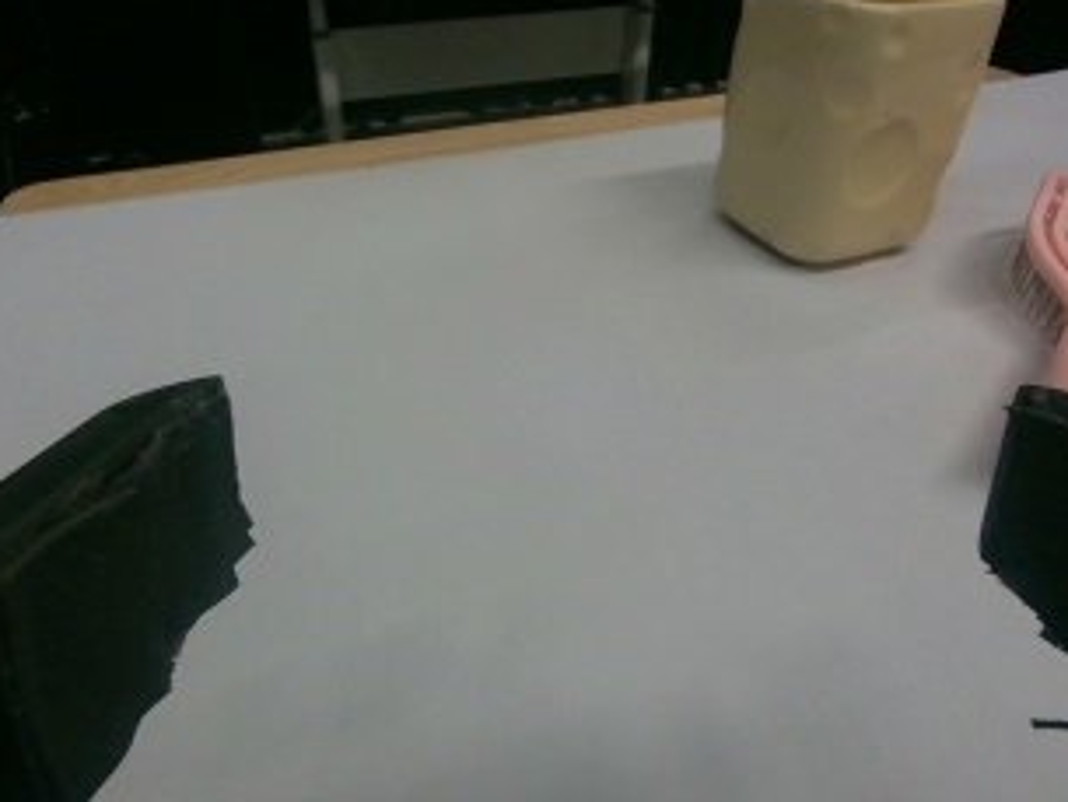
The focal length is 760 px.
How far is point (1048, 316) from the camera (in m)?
0.302
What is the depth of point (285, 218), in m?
0.377
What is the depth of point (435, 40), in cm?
167.6
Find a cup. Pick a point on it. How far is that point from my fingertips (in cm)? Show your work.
Where the fingertips would meet: pixel (604, 433), depth ≈ 11.4 cm
Cup: pixel (866, 40), depth ≈ 28.1 cm
Forward = object depth - fingertip depth = 28.1 - 11.4 = 16.7 cm
Right of the fingertips ≈ 11.2 cm
Down from the fingertips ≈ -13.5 cm
Total distance = sqrt(forward^2 + right^2 + down^2) = sqrt(16.7^2 + 11.2^2 + (-13.5)^2) = 24.2 cm
